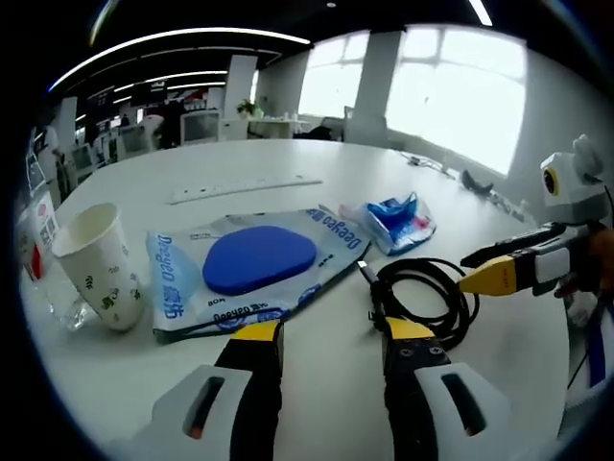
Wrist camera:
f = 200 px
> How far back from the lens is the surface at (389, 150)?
It's 123 cm away.
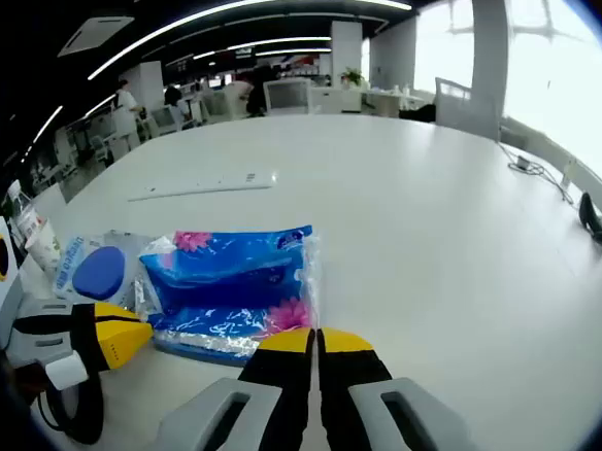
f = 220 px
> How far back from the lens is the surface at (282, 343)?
It's 9 cm away.
